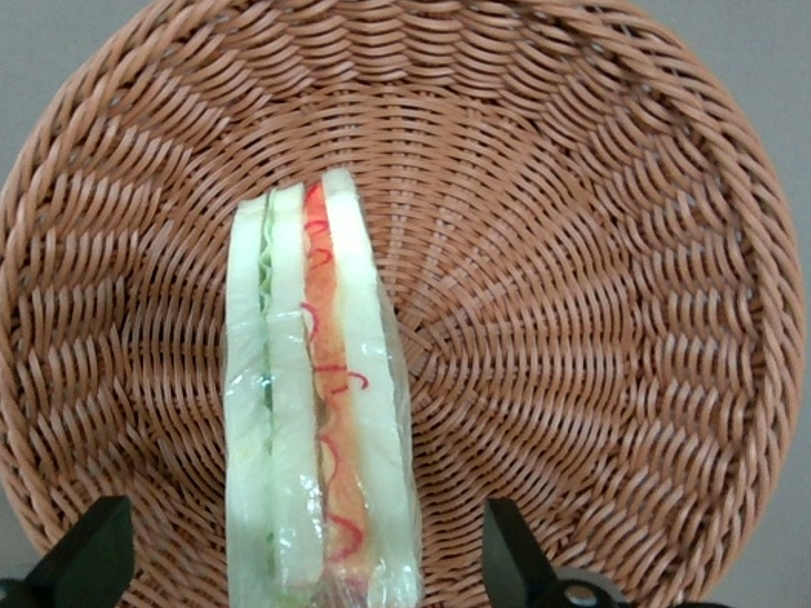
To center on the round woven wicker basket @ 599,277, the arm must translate right.
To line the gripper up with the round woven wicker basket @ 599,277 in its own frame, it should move 11 centimetres to the right and 5 centimetres up.
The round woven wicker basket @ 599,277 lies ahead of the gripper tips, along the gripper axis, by 9 centimetres.
